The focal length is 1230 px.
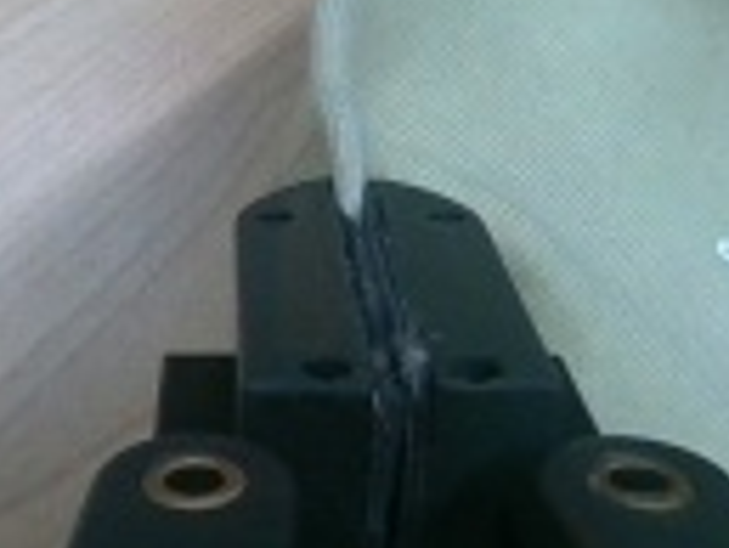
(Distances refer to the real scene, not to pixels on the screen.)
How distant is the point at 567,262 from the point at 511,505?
0.058 metres

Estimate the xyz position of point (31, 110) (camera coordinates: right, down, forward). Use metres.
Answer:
(-0.051, -0.025, 0.183)

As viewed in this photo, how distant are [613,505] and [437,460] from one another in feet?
0.043

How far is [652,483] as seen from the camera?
7.8 centimetres

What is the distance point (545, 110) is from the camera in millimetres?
148

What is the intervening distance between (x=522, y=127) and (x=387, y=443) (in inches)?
2.77

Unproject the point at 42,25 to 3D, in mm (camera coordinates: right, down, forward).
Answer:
(-52, -40, 191)

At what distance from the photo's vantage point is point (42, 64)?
0.188 m

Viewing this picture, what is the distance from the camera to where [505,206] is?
0.138 m

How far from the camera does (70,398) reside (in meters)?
0.161

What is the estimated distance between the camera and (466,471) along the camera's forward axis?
8.3 cm

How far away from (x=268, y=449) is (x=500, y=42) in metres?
0.082

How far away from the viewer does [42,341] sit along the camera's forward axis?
0.538ft

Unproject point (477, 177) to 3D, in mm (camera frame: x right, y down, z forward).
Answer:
(12, -11, 139)

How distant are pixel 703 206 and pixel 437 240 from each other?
0.053 m

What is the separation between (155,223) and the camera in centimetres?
18.0

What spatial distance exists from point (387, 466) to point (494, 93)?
0.238 ft

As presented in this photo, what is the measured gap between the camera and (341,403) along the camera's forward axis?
82mm
